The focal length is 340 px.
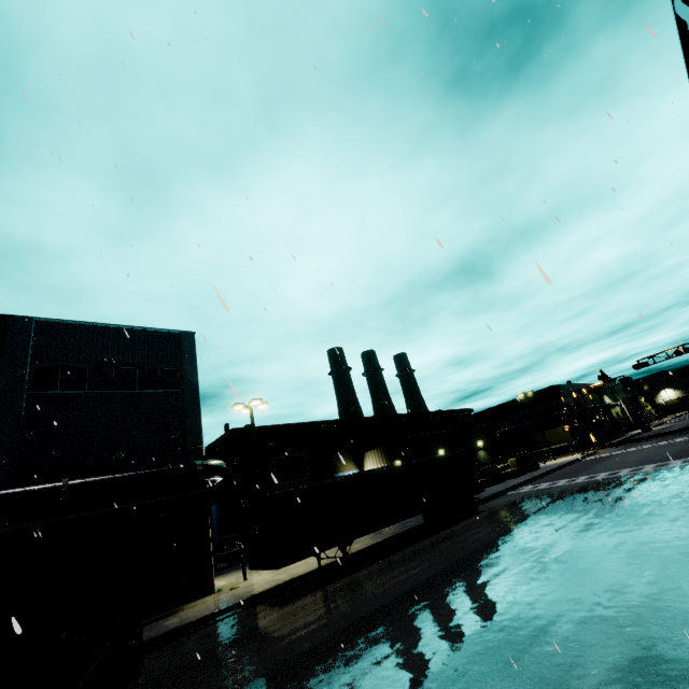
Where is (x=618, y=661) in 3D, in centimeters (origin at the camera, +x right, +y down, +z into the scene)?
(422, 489, 531)

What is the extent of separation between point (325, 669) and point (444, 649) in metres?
2.60

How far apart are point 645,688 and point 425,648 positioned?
3.87 meters

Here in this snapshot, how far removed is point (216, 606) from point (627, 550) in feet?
49.3

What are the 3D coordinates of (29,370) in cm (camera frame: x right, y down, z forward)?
(-1557, 130, 1703)

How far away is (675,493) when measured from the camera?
14.4 metres

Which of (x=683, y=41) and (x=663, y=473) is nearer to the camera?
(x=683, y=41)

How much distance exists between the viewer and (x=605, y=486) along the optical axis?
2027 centimetres

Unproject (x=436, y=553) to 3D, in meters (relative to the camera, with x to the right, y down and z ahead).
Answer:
(3.96, 9.00, 14.80)

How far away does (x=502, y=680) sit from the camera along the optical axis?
5.57m

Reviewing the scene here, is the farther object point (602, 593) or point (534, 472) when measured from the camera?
point (534, 472)

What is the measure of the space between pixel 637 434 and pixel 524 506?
195 ft

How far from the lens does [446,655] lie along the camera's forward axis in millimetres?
6750

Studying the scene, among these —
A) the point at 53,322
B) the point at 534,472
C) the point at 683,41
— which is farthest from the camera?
the point at 534,472

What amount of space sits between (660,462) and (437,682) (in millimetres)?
26956

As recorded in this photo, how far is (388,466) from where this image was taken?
19297 mm

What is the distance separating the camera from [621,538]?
420 inches

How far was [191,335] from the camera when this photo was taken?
22.8 metres

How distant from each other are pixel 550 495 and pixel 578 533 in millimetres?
10967

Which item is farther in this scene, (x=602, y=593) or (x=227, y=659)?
(x=227, y=659)

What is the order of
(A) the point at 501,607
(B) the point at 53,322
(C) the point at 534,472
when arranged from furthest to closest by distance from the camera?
(C) the point at 534,472 → (B) the point at 53,322 → (A) the point at 501,607

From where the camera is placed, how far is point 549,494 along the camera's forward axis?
22422mm

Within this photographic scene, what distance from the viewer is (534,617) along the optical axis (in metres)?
7.30
